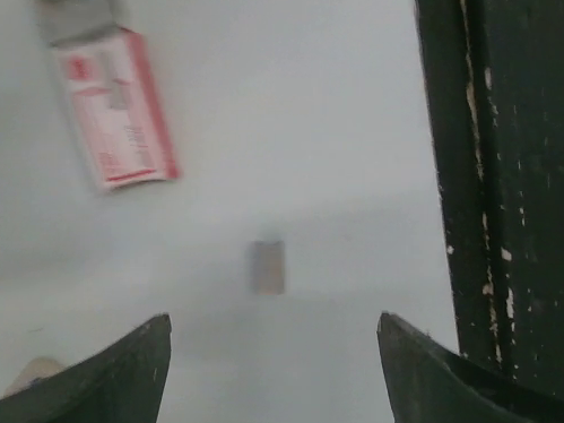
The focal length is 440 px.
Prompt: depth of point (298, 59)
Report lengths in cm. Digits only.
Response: 18.8

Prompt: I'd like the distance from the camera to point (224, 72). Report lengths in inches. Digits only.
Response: 7.7

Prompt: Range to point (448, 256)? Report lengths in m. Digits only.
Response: 0.204

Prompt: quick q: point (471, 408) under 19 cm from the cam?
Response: Yep

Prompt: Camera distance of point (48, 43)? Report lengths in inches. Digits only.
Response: 8.2

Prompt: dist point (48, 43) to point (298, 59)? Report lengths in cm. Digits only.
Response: 12.0

